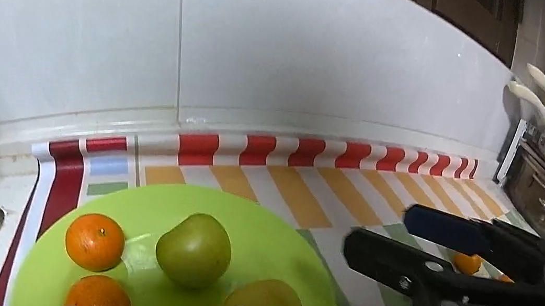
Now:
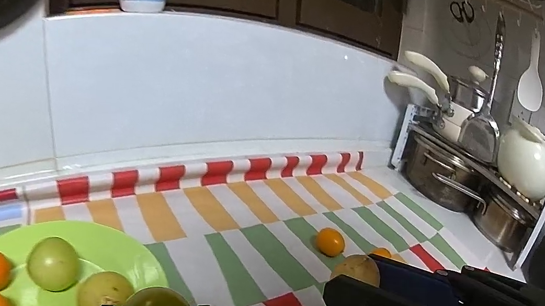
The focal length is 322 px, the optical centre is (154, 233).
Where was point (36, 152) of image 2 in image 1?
[155, 96]
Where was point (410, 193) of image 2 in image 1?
[515, 214]
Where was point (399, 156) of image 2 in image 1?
[505, 171]
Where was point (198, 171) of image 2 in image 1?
[336, 150]
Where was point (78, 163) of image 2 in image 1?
[204, 118]
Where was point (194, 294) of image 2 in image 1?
[349, 302]
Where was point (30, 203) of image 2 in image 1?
[140, 158]
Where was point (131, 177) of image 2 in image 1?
[267, 143]
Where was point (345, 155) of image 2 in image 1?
[464, 160]
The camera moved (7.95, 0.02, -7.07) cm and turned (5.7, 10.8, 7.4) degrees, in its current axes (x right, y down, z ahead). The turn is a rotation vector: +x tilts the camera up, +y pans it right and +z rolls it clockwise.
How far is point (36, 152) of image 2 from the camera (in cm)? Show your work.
Same point in image 1: (155, 96)
Lens distortion: too large to triangulate
Depth by eye ~ 39.3 cm
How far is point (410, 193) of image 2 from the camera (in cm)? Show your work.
Same point in image 1: (515, 214)
Lens distortion: too large to triangulate
Depth by eye ~ 51.4 cm
